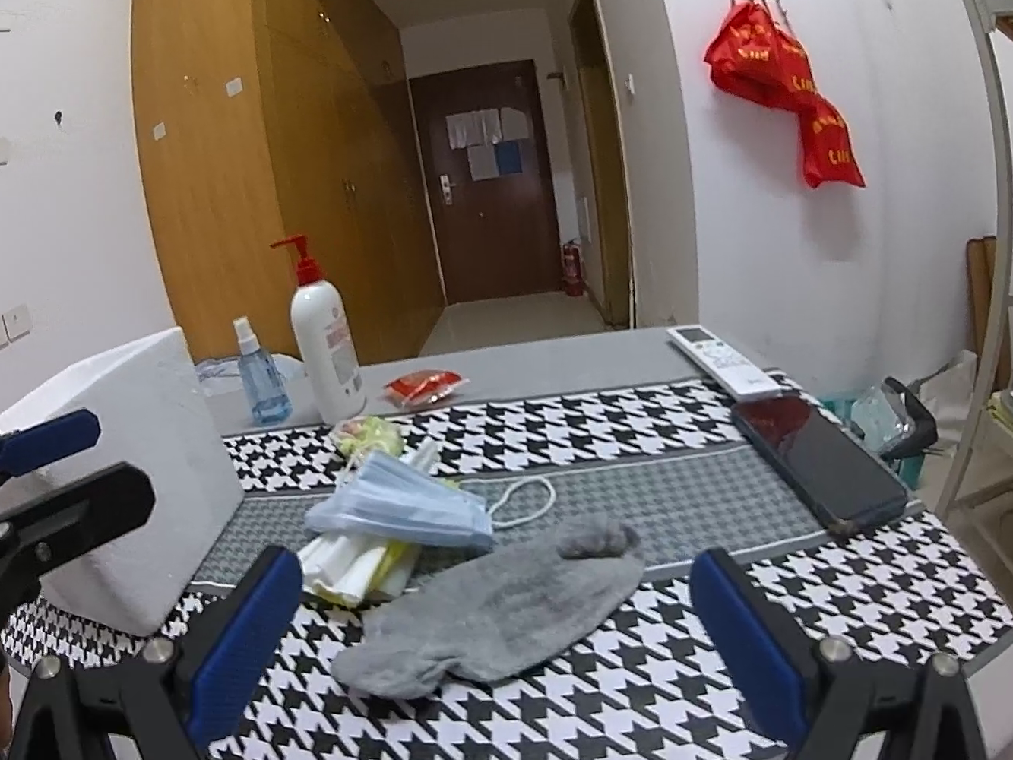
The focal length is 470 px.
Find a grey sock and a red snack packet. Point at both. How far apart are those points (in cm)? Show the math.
Grey sock: pixel (495, 614), depth ≈ 22.9 cm
Red snack packet: pixel (424, 387), depth ≈ 46.6 cm
Difference across the image ≈ 15.0 cm
Depth difference = 46.6 - 22.9 = 23.7 cm
Straight-line distance = sqrt(difference across the image^2 + depth difference^2) = sqrt(15.0^2 + 23.7^2) = 28.0 cm
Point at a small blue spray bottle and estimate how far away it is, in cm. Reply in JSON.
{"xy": [259, 374], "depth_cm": 48.6}
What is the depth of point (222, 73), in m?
1.057
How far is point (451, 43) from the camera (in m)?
2.952
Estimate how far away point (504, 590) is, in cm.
23.3
